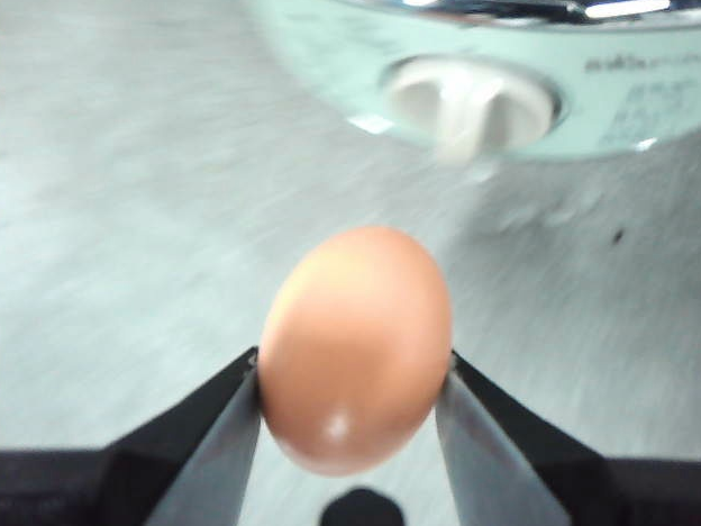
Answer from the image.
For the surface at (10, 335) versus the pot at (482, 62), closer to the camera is the pot at (482, 62).
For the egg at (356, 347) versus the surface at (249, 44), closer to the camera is the egg at (356, 347).
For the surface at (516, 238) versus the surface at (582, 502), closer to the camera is the surface at (582, 502).
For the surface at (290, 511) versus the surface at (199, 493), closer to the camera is the surface at (199, 493).
